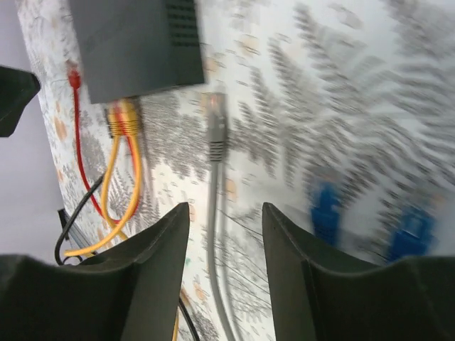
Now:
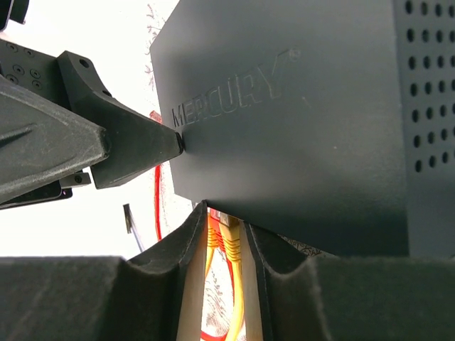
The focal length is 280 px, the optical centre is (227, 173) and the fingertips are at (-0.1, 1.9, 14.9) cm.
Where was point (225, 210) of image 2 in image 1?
[120, 96]
